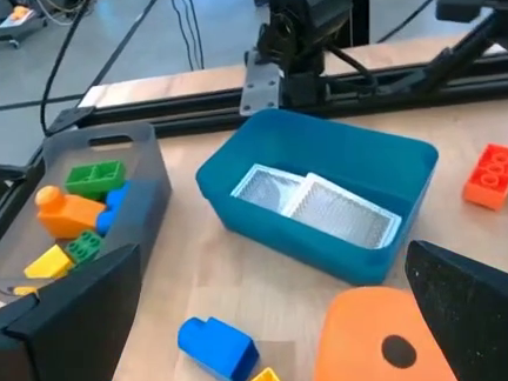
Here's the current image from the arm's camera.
<question>If the robot grabbed the die at (382, 343) when it meant to grab the blue block at (215, 348), did it err to the right or left?
a) right b) left</question>
<answer>a</answer>
<question>If this image were projected onto a thin screen and watched from behind the screen, would the blue block at (215, 348) appear to the left or right of the die at (382, 343)?
a) right b) left</question>
<answer>a</answer>
